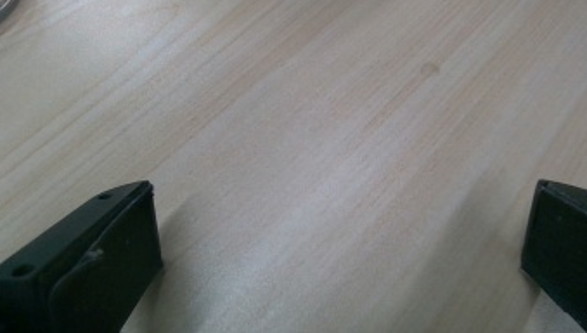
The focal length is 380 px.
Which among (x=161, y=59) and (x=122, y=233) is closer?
(x=122, y=233)

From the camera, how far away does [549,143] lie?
0.366 ft

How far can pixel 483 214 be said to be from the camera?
0.334ft

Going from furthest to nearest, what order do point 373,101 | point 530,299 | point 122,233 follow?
1. point 373,101
2. point 530,299
3. point 122,233

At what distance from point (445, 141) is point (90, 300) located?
0.10 m

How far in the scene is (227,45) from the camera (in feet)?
0.43

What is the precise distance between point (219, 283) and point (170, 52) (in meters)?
0.08

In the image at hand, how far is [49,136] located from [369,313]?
0.11 meters

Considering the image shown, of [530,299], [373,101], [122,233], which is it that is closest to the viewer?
[122,233]

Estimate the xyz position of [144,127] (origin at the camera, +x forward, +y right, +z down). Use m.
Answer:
(0.116, -0.046, -0.012)

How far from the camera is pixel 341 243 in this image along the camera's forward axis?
9.9cm

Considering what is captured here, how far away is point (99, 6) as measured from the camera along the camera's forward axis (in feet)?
0.46

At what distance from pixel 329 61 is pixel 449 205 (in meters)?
0.06

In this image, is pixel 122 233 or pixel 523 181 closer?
pixel 122 233

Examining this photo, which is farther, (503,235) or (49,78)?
(49,78)

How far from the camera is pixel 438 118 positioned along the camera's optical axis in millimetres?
116

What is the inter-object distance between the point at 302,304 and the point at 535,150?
83 millimetres

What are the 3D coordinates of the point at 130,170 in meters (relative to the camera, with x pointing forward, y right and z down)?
(0.109, -0.047, 0.001)

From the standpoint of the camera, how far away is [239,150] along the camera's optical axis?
112mm

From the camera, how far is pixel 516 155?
0.11 m

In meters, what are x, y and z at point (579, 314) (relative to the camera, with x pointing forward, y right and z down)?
(0.069, 0.054, 0.028)

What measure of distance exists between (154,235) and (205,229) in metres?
0.02

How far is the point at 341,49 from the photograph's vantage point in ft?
0.42
